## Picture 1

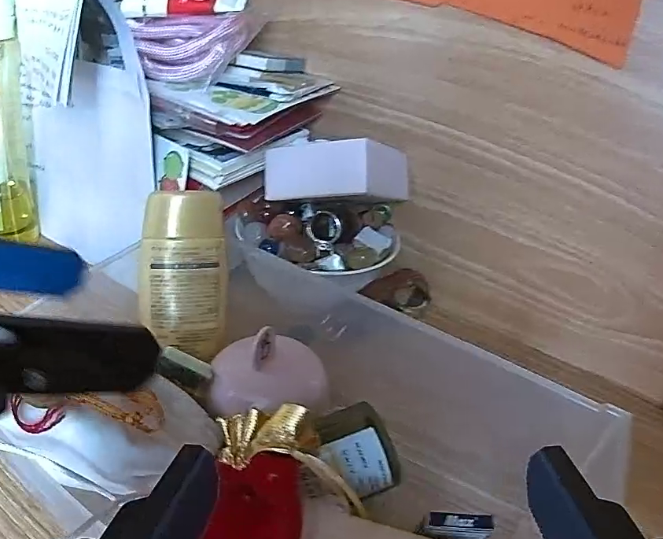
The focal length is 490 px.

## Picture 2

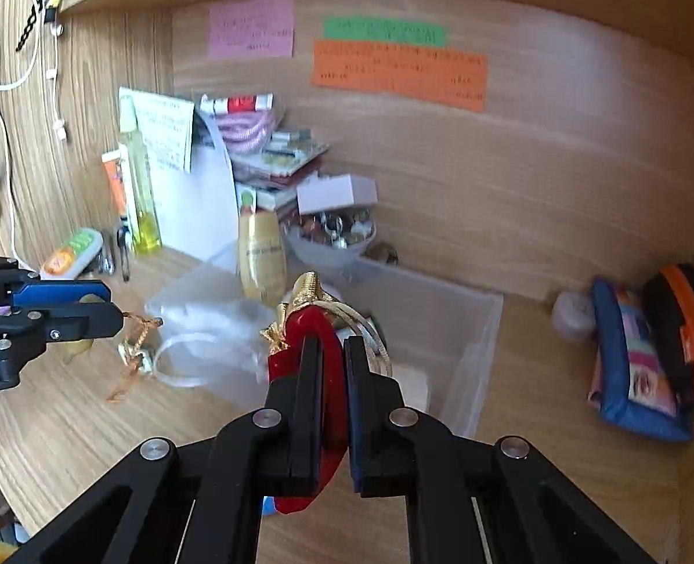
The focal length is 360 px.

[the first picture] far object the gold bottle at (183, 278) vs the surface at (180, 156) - the surface at (180, 156)
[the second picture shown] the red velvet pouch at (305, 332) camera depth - 12.6 cm
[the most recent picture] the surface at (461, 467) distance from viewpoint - 6.3 cm
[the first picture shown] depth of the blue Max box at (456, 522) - 16.2 cm
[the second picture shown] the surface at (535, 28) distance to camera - 26.1 cm
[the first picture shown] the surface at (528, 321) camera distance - 33.5 cm
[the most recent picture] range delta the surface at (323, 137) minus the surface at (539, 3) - 20.2 cm
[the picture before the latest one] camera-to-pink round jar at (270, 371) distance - 21.9 cm
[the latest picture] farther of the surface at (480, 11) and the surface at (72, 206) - the surface at (72, 206)
